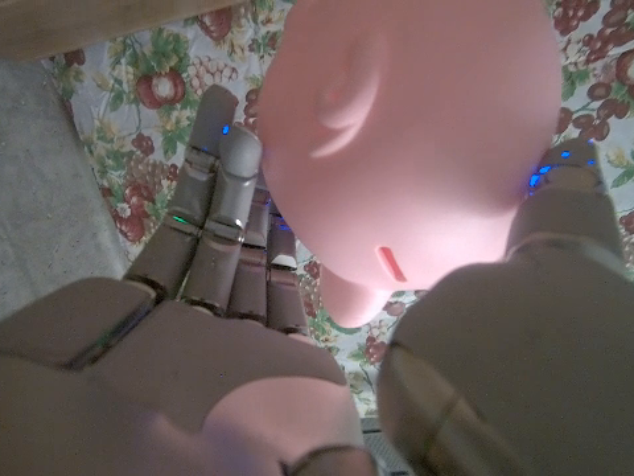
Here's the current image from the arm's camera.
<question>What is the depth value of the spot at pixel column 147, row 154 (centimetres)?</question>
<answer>That's 56.4 centimetres.</answer>
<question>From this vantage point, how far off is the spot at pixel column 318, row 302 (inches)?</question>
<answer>The depth is 26.0 inches.</answer>
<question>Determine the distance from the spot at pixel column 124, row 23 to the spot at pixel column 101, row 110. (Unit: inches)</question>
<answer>It's about 6.8 inches.</answer>
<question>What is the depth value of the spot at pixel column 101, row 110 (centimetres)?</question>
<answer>Estimated at 54.0 centimetres.</answer>
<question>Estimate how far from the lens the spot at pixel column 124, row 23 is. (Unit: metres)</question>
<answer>Around 0.441 metres.</answer>
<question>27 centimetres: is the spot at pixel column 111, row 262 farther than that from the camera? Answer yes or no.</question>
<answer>yes</answer>
